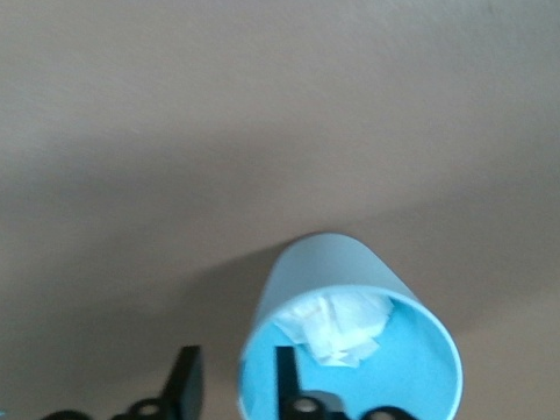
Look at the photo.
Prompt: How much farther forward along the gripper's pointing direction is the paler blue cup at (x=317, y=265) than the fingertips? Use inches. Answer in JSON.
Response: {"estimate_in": 0.7}

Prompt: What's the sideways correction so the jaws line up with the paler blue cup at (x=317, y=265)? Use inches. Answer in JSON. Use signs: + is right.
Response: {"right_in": 1.2}

